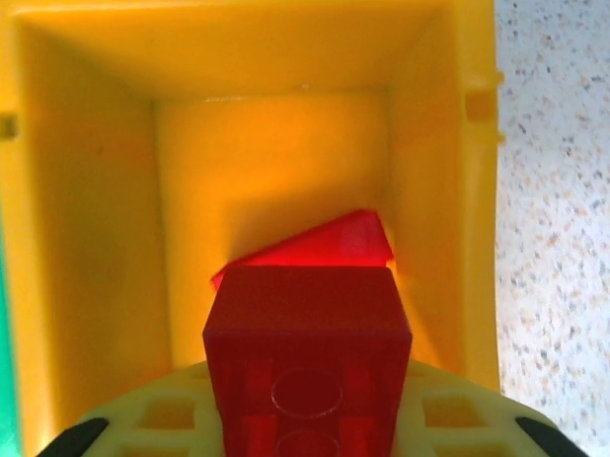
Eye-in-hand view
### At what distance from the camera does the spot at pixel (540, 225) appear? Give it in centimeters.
Maybe 16.7 centimeters.

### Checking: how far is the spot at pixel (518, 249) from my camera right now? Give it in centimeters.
About 16.8 centimeters.

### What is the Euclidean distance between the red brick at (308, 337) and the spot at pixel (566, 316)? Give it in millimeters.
Approximately 163 millimeters.

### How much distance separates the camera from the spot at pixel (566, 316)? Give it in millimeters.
That's 170 millimeters.

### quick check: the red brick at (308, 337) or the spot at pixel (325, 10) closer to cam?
The red brick at (308, 337), by the look of it.

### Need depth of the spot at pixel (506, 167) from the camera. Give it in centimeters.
About 16.5 centimeters.

